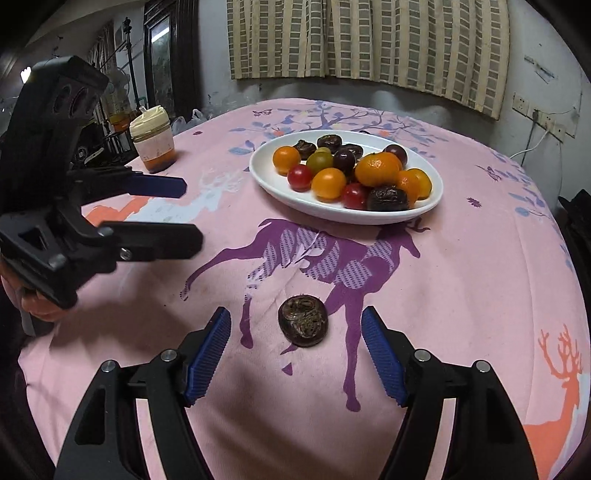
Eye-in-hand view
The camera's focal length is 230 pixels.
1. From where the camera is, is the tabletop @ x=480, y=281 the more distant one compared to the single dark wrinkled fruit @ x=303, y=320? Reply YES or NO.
YES
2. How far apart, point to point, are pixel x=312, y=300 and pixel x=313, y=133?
About 31.2 cm, straight-line.
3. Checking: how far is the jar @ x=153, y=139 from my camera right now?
Somewhere near 31.3 cm.
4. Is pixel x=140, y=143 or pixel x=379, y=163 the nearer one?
I'd say pixel x=379, y=163.
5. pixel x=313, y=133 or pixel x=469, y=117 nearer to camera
That would be pixel x=313, y=133.
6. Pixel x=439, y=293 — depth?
Estimated at 16.6 cm.
